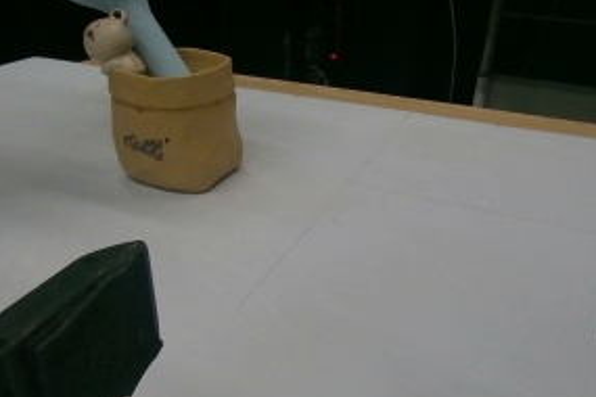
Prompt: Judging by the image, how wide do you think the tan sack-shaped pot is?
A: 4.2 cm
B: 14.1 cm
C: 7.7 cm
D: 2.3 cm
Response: C

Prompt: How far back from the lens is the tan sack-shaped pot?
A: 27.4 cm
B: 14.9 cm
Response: A

